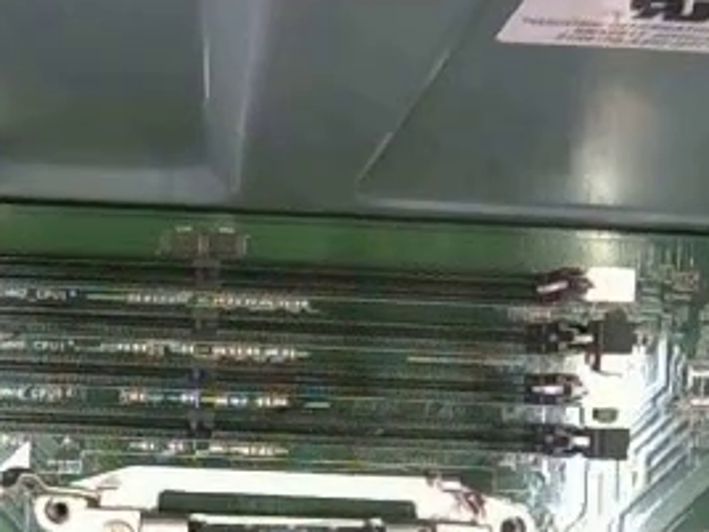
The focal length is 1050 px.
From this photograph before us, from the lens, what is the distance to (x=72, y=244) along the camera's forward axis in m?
0.22

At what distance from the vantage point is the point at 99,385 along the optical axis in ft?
0.70

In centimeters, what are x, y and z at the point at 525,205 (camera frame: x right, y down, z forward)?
(3.4, -1.2, 21.8)

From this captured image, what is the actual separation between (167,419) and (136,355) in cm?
1.5

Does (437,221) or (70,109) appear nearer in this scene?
(70,109)

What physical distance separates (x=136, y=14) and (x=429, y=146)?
0.06 meters

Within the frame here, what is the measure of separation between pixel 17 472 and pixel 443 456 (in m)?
0.09

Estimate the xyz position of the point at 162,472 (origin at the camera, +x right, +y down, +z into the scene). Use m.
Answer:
(-0.040, 0.043, 0.212)

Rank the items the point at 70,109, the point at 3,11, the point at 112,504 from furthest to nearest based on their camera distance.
the point at 112,504
the point at 70,109
the point at 3,11

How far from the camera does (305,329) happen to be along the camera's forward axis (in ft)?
0.72

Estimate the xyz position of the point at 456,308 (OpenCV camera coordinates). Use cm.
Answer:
(2.1, 0.9, 22.4)

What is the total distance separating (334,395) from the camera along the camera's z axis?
219mm

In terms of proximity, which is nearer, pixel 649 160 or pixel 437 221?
pixel 649 160

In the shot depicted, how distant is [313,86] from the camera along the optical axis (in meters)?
0.14

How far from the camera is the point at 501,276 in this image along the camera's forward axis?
0.742 ft

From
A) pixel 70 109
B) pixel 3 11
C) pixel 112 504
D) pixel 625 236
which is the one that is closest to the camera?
pixel 3 11

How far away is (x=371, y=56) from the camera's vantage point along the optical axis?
130 mm

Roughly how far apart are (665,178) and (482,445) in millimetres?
66

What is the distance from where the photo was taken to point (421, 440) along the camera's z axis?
22.1 centimetres

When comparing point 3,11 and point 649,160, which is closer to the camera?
point 3,11

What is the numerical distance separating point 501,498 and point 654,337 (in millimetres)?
48

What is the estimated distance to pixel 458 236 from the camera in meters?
0.23

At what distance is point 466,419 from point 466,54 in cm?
10.9
